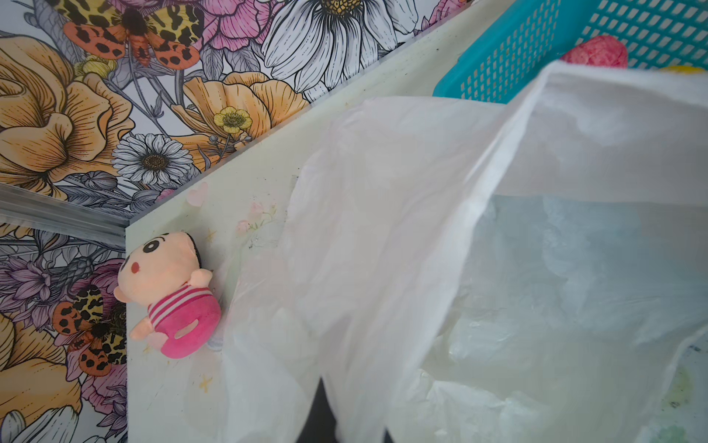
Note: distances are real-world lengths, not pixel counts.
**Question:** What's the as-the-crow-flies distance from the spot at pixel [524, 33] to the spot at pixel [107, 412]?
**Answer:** Approximately 81.1 centimeters.

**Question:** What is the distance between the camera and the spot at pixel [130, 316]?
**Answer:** Approximately 44.5 centimeters.

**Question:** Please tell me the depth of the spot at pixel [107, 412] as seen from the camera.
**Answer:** Approximately 41.1 centimeters.

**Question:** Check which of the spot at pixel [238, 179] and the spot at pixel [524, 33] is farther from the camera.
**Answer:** The spot at pixel [238, 179].

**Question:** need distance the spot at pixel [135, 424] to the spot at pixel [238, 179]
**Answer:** Approximately 39.5 centimeters.

